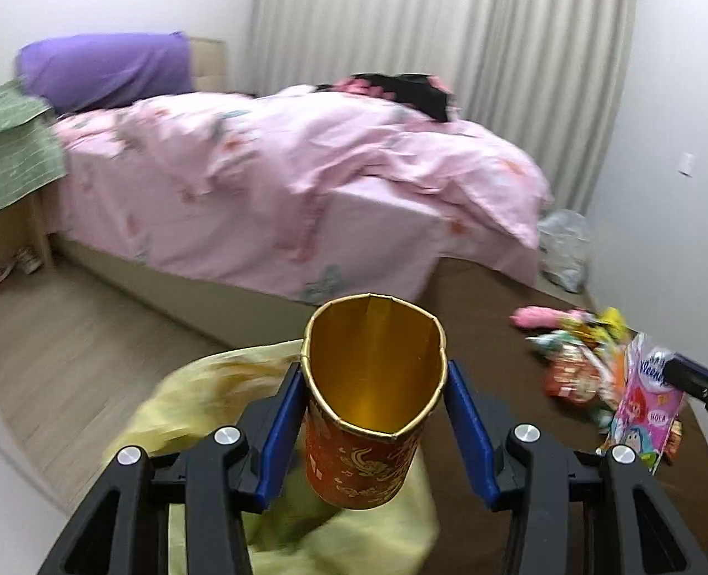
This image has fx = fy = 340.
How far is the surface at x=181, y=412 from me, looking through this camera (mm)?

236 mm

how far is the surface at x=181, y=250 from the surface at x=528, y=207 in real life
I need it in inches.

32 in

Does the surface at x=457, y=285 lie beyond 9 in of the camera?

yes

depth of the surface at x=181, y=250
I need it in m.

0.82 m

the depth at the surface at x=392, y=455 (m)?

0.10 m

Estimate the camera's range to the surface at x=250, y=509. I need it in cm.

6 cm

